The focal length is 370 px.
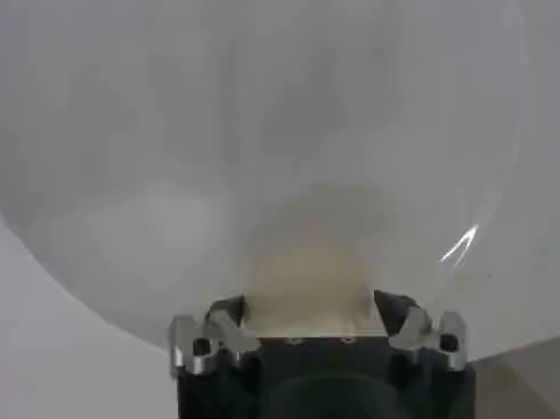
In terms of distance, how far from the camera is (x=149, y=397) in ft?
0.764

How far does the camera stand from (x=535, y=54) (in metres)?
0.256

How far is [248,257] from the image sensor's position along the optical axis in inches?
9.11

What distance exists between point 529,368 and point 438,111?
0.376 m

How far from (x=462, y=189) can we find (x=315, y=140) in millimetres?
117

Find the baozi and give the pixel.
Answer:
(309, 273)

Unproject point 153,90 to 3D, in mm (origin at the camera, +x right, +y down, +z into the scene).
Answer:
(-67, -63, 200)

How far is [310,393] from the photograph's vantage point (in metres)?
0.106

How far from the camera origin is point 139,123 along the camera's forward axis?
0.201 m

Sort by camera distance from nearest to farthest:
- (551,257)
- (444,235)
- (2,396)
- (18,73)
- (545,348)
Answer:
(18,73) → (2,396) → (444,235) → (551,257) → (545,348)

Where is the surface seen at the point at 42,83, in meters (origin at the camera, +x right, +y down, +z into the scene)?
(-0.116, -0.062, 0.186)

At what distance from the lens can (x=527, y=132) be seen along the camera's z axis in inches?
10.56

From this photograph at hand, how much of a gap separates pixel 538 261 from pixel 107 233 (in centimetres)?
32.5

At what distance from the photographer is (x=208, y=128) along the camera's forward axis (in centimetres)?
21.0

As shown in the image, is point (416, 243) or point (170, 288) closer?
point (170, 288)

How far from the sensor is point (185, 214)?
0.217 m

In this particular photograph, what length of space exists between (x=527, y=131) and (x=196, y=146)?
0.784 feet

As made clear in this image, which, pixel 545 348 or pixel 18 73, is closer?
pixel 18 73
